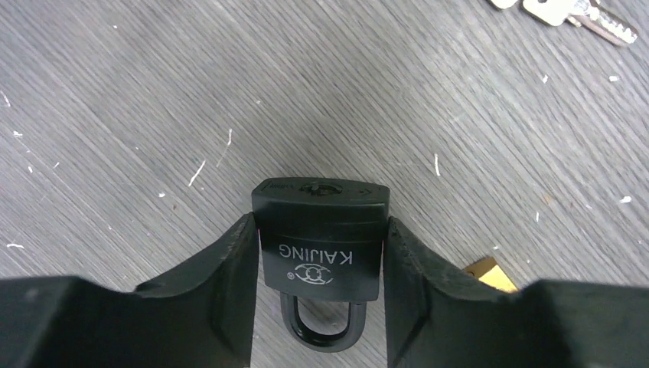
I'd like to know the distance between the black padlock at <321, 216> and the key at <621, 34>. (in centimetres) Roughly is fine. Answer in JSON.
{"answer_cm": 13}
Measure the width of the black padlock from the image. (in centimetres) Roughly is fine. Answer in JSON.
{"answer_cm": 5}
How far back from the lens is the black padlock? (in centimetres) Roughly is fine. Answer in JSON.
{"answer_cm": 13}
